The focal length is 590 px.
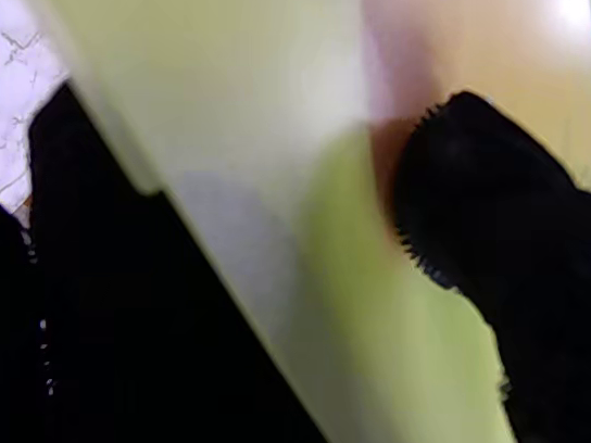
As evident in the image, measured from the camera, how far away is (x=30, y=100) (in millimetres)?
356

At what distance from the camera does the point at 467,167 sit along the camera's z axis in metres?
0.084

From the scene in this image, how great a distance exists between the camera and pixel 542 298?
6.7cm

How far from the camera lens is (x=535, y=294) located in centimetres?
6.8

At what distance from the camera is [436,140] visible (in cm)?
8.8

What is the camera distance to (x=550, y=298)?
0.218 ft
